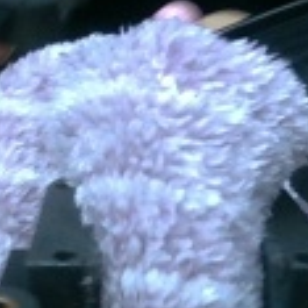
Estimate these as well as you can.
Give me the range from the camera to point <109, 103>. 10.0 centimeters
how far away is the cloth seen at <140, 117> from the camera in this shot 9.5 centimeters
Is point <70, 293> farther from the camera than point <59, 138>, or is it the other way around? Point <59, 138>
Estimate the real-world distance between the cloth seen at <140, 117> and point <109, 103>. 0.8 centimeters
Give me the range from the camera to point <214, 293>. 8.0 centimeters
How far does point <246, 225> lie from the point of view of this shot? 8.6 centimeters
Distance of point <259, 188> from the lens? 9.1 centimeters
